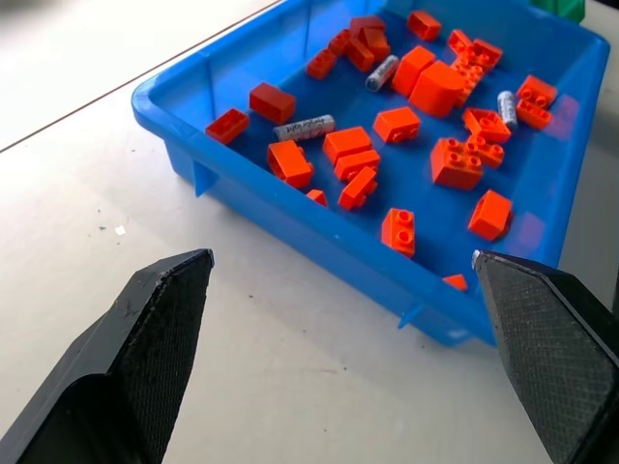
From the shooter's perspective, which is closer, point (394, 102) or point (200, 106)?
point (200, 106)

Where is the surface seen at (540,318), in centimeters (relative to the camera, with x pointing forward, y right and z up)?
(7.3, 4.4, -1.6)

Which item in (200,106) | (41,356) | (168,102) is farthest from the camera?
(200,106)

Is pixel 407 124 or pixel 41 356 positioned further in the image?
pixel 407 124

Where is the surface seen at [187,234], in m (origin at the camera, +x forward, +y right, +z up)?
(0.229, -0.073, 0.000)

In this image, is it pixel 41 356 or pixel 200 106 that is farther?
pixel 200 106

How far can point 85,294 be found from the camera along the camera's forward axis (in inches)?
7.84

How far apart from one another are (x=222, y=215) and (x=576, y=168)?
0.220 meters

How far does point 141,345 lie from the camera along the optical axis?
0.063 m

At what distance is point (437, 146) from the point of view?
284mm

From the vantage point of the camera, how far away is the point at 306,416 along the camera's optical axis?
18.3 centimetres

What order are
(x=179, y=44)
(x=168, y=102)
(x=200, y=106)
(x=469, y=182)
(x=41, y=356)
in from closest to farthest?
1. (x=41, y=356)
2. (x=168, y=102)
3. (x=200, y=106)
4. (x=469, y=182)
5. (x=179, y=44)

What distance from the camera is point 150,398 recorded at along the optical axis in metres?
0.066

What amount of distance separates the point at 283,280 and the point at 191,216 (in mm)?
70

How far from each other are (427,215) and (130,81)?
241 mm

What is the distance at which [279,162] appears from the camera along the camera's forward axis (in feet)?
0.808

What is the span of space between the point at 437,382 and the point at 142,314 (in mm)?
181

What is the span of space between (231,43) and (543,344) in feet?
0.776

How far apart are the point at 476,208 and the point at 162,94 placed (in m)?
0.214

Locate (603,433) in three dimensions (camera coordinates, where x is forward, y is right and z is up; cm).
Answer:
(6.0, 4.7, -3.2)

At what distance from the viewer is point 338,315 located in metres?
0.217

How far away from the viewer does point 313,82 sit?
1.054 ft

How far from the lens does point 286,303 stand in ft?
0.709
